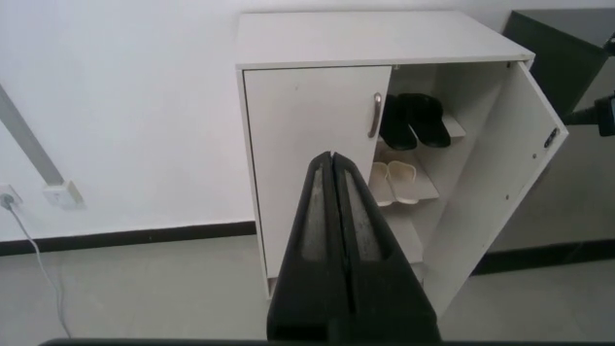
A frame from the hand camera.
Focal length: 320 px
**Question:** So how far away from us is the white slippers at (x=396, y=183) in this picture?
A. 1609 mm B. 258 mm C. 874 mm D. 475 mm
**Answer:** C

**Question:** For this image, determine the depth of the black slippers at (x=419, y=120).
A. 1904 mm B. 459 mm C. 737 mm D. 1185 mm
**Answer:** C

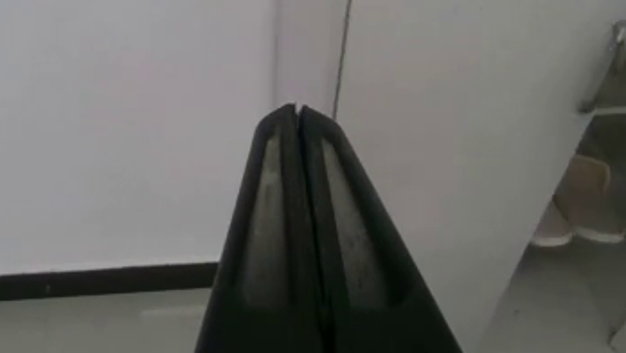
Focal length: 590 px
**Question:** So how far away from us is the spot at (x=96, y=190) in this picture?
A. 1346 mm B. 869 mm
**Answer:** B

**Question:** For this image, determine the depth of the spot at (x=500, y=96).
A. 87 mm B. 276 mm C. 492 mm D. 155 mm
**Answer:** C

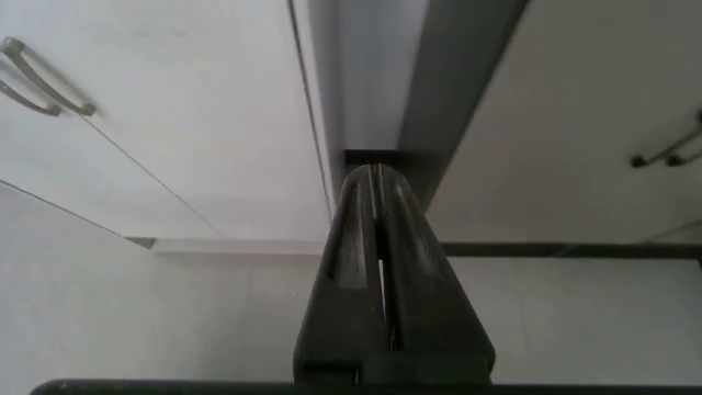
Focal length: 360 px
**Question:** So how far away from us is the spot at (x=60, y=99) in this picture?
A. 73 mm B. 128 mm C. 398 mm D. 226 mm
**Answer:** C

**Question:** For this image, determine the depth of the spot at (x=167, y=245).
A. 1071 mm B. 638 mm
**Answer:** A

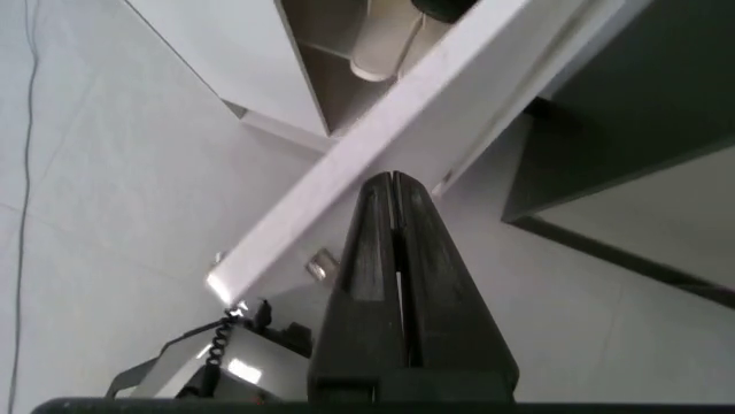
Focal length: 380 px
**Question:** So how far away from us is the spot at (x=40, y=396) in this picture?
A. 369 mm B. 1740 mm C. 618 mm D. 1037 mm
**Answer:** D

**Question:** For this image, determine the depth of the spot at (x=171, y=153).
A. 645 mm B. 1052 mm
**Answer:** B

